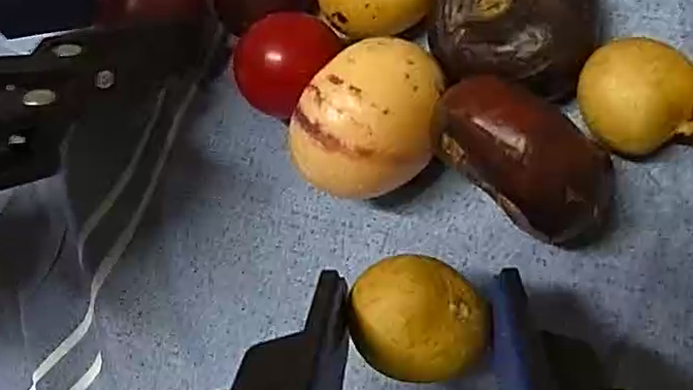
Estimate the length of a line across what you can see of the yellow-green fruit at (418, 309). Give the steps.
Real size ≈ 2.4 cm
Opposite edges: (418, 256), (418, 382)
Apparent size = 382 - 256 = 126 px
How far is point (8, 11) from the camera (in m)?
0.175
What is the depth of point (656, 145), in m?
0.132
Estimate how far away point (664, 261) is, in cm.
13.2
